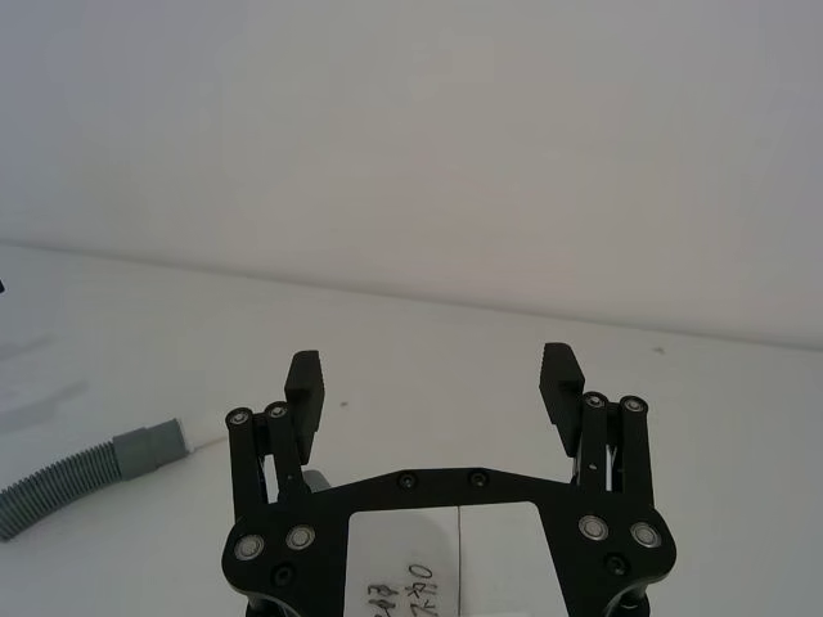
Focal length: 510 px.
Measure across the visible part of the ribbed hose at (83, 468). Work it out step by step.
Real size ~ 2.5 cm
Edges: (76, 453), (94, 492)
Size in pixels = sqrt((94 - 76)**2 + (492 - 453)**2) = 43 px
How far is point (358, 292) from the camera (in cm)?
46.6
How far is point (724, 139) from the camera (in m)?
0.373
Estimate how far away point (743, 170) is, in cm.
38.2
